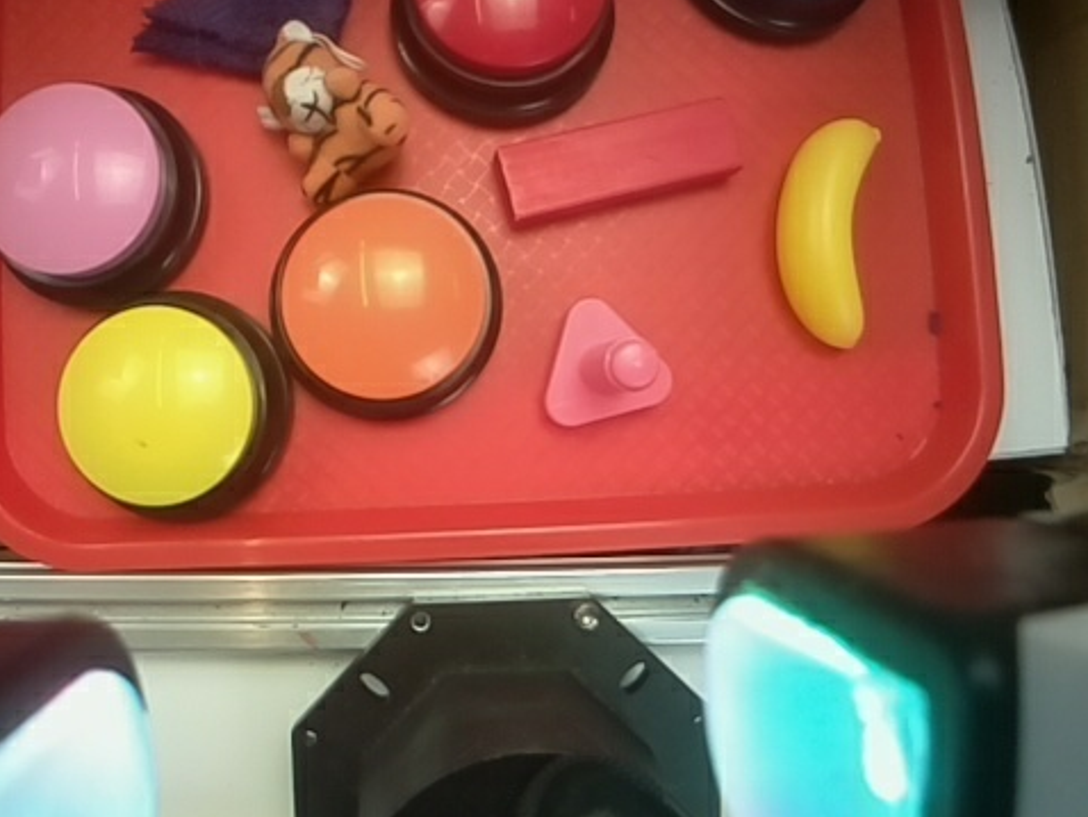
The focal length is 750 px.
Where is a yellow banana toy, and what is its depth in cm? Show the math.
Location: (827, 167)
Opposite edges: (814, 336), (833, 120)
Size in the image = sqrt((833 - 814)^2 + (336 - 120)^2) = 217 px
Real size: about 8.7 cm
Distance = focal length * real size / size in the image = 750 * 8.7 / 217 = 30.1 cm
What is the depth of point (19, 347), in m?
0.29
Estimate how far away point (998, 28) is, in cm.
30.4
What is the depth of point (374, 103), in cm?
25.6
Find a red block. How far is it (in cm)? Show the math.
Location: (590, 167)
Opposite edges: (507, 187), (733, 135)
Size in the image = sqrt((733 - 507)^2 + (187 - 135)^2) = 232 px
Real size: about 9.1 cm
Distance = focal length * real size / size in the image = 750 * 9.1 / 232 = 29.4 cm
